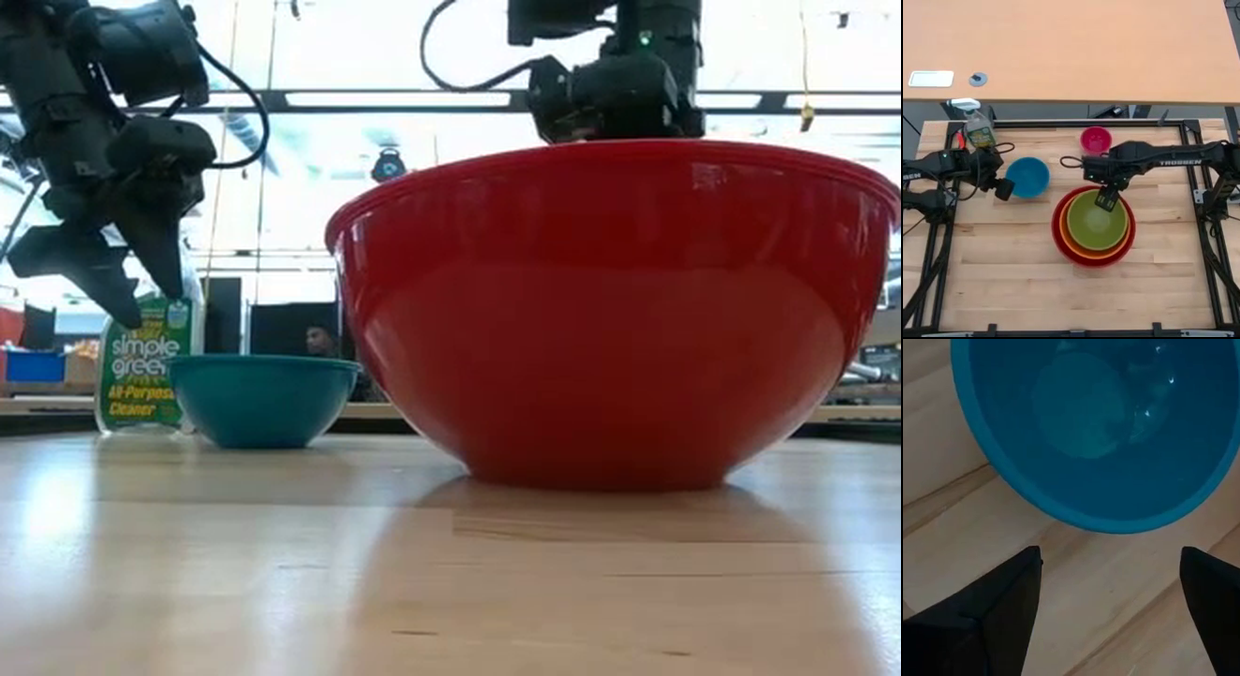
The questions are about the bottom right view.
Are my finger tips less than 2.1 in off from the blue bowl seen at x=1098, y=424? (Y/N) N
